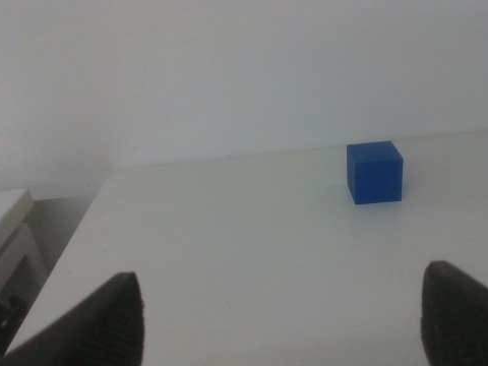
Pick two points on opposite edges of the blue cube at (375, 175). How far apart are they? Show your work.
Actual span: about 6.9 cm
Edge pixels: (373, 142), (377, 202)
Span in pixels = sqrt((377 - 373)^2 + (202 - 142)^2) = 60 px
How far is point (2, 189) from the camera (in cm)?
64.4
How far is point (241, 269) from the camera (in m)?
0.413
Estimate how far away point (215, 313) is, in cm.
36.6
